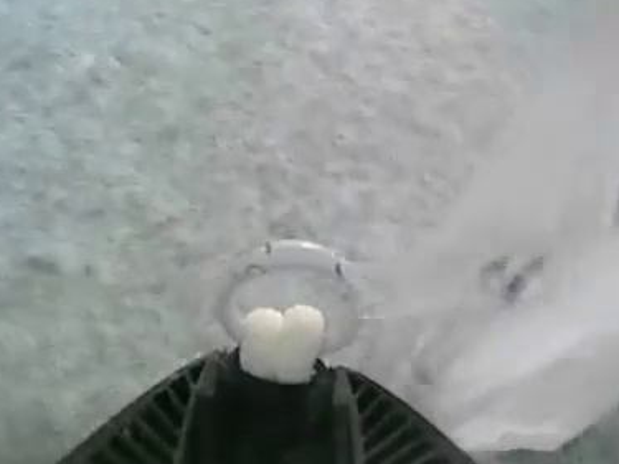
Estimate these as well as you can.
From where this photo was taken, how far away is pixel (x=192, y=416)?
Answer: approximately 4.5 in
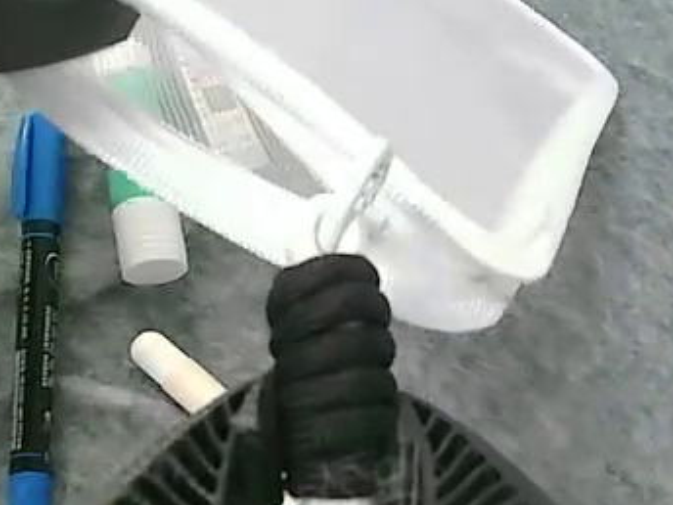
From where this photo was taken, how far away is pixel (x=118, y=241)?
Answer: approximately 11.0 in
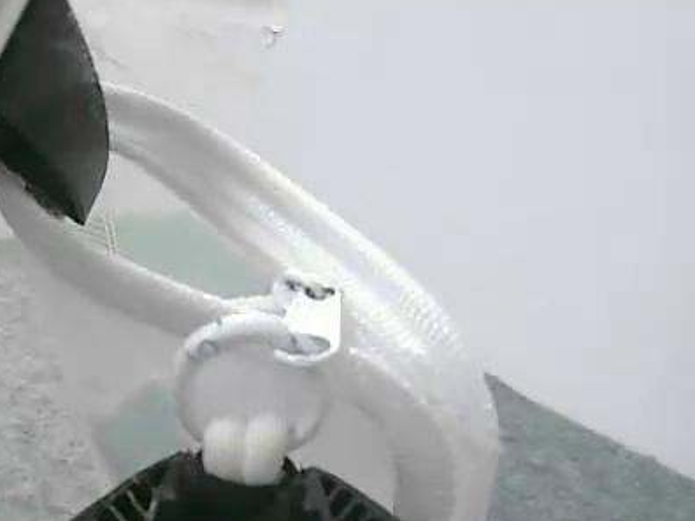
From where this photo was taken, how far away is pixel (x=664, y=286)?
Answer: approximately 17.3 in
